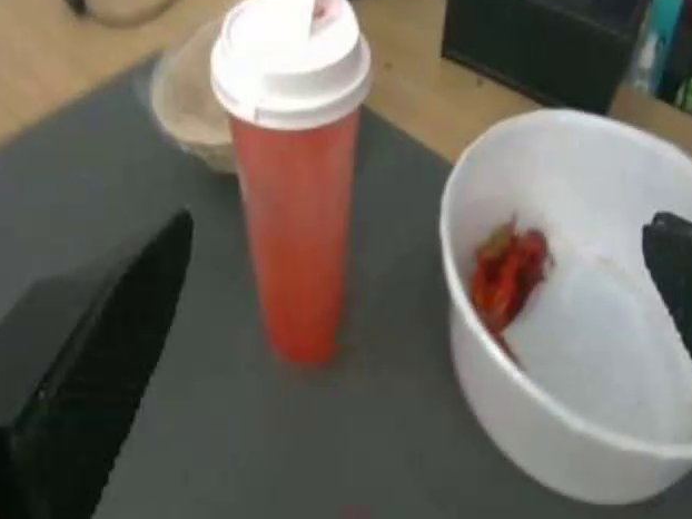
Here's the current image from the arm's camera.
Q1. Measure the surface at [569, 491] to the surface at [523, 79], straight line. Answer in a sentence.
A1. It's about 38.1 centimeters.

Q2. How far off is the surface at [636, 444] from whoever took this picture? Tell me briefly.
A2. 28.2 centimeters or so.

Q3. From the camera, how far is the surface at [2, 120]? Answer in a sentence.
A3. I'd estimate 56.2 centimeters.

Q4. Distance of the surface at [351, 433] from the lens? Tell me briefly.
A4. Maybe 38.3 centimeters.

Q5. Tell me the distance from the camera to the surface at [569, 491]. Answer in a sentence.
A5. I'd say 35.2 centimeters.

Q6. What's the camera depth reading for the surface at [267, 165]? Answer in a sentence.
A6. I'd estimate 29.8 centimeters.

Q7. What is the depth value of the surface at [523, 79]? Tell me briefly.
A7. About 61.3 centimeters from the camera.

